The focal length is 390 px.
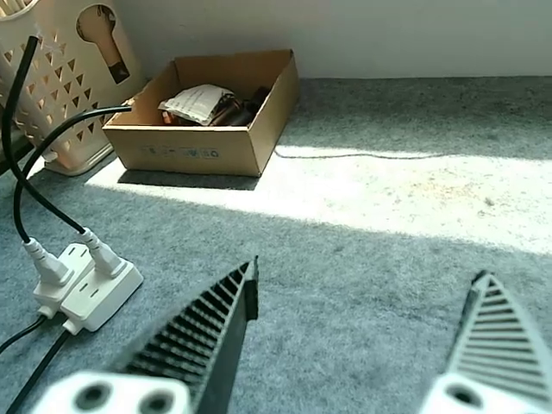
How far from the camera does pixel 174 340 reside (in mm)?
90

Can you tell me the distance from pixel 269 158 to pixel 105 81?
19.1 cm

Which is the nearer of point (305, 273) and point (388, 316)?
point (388, 316)

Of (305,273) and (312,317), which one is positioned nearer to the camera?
(312,317)

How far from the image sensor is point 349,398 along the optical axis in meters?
0.20

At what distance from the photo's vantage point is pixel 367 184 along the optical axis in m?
0.31

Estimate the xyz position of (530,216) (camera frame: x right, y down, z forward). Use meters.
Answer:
(0.171, 0.006, 0.261)

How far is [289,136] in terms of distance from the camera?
1.261ft

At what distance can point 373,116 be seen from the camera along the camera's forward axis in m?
0.38

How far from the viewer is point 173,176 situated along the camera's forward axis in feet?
1.21

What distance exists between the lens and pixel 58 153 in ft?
1.24

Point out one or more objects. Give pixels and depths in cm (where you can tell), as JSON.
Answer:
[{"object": "pale laundry basket", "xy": [48, 69], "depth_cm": 34.4}, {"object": "thin cable", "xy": [371, 156]}, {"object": "white power strip", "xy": [85, 277], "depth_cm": 27.0}, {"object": "open cardboard box", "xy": [215, 111], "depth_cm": 40.5}]

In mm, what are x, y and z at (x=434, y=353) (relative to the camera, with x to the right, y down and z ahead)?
(84, 77, 208)

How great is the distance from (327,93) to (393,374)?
31.2 cm

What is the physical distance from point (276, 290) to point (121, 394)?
187mm

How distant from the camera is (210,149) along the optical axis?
1.106 ft

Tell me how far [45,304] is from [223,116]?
0.24 metres
